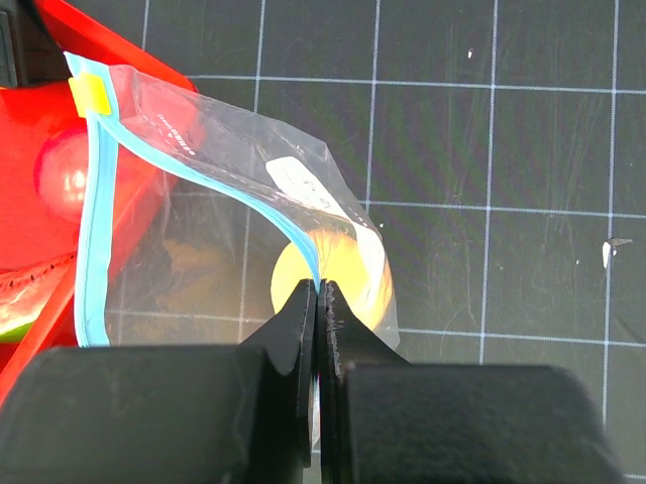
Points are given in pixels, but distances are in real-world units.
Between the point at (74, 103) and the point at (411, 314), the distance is 358 mm.
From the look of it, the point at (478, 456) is 29 mm from the camera.
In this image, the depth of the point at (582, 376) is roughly 329 mm.
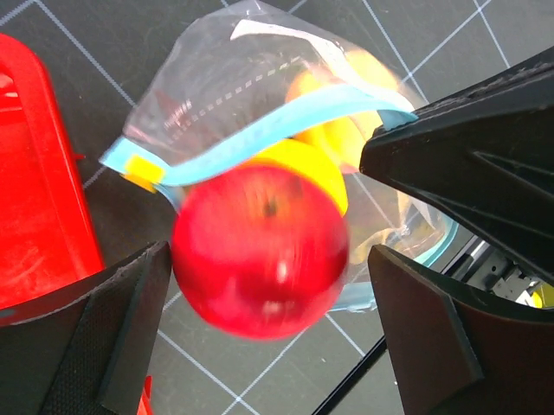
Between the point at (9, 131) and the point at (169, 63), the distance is 116 mm.
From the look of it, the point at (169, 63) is 245 mm from the camera.
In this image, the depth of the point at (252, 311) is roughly 123 mm.
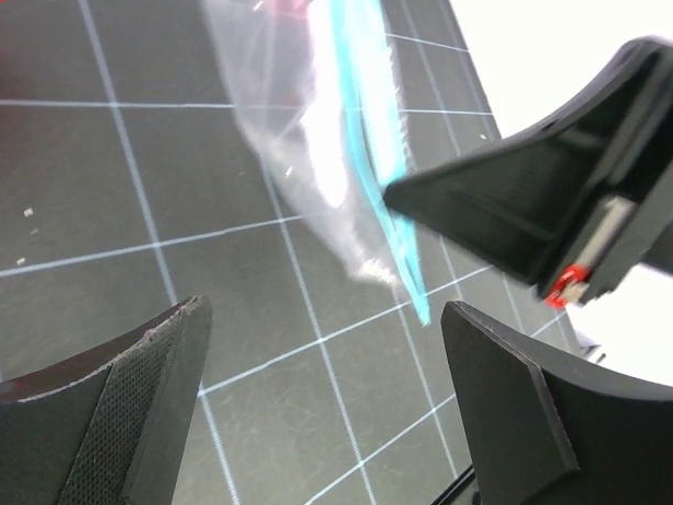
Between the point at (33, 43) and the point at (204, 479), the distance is 314 mm.
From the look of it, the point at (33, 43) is 287 mm from the camera.
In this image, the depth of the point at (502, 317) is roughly 541 mm.
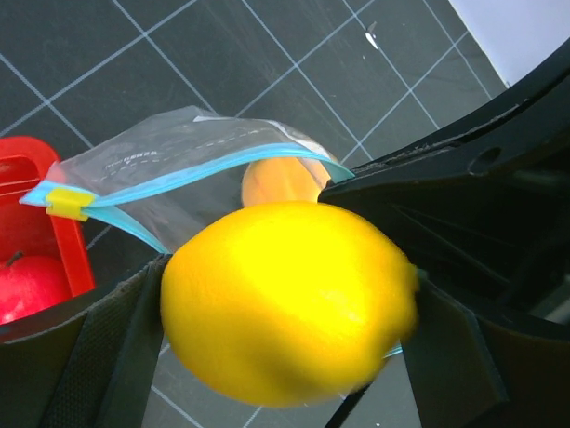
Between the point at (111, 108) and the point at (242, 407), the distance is 296 mm.
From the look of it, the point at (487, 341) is 76 mm from the camera.
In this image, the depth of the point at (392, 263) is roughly 111 mm.
